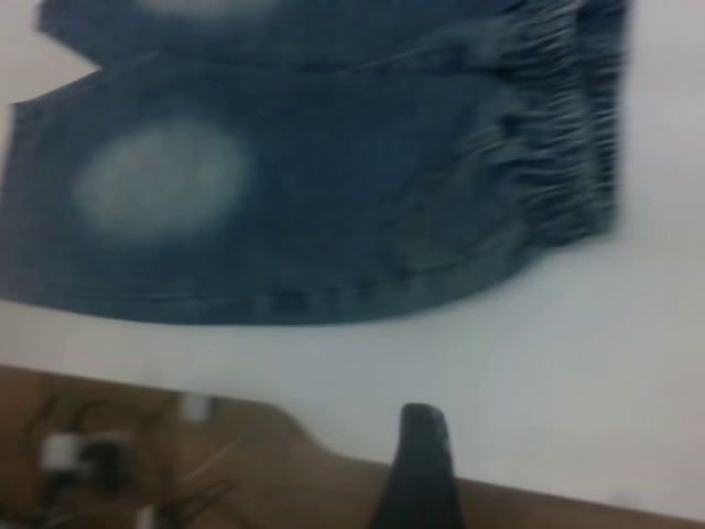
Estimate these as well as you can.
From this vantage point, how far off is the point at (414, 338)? Roughly 16.6 inches.
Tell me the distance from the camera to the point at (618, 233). It's about 15.4 inches away.
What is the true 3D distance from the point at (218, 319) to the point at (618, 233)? About 10.7 inches, straight-line.
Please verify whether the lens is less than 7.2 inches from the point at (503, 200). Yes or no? No.
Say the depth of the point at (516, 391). Close to 15.4 inches.
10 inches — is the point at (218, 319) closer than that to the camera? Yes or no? No.
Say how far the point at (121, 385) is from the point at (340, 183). They're about 8.7 inches apart.
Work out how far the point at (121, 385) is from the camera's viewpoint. About 19.8 inches.
